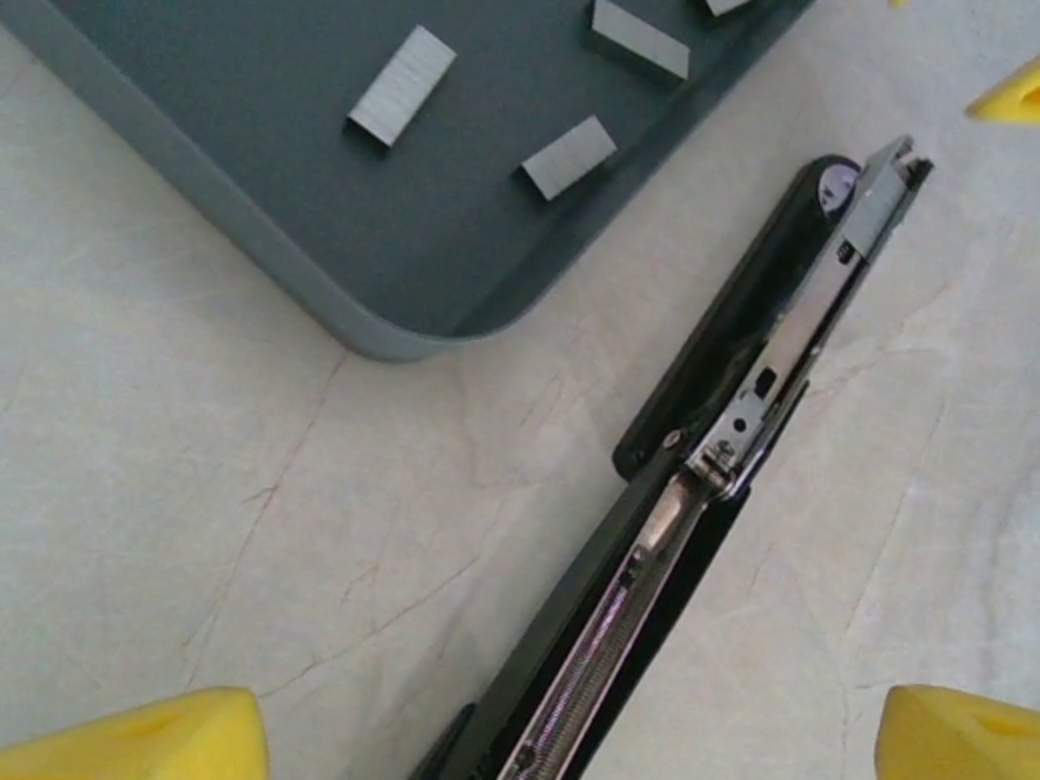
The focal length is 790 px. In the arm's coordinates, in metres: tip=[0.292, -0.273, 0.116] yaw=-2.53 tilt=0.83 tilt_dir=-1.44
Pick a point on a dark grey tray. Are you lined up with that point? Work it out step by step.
Dark grey tray: at (227, 59)
Going straight down, the gripper lands at: (374, 691)
Gap right in the image: about -0.046 m
Gap up in the image: about 0.146 m
Image right, in the arm's axes = (cos(yaw), sin(yaw)) = (cos(-2.53), sin(-2.53)) = (-0.819, -0.574)
Image up, in the arm's axes = (-sin(yaw), cos(yaw)) = (0.574, -0.819)
Move = gap right * image right + gap up * image up = -0.046 * (-0.819, -0.574) + 0.146 * (0.574, -0.819) = (0.121, -0.093) m
Goal = tip + move = (0.292, -0.273) + (0.121, -0.093) = (0.413, -0.366) m
Distance to move = sqrt(0.121^2 + (-0.093)^2) = 0.153 m
Lined up (within 0.02 m)? 0.153 >= 0.02, so no
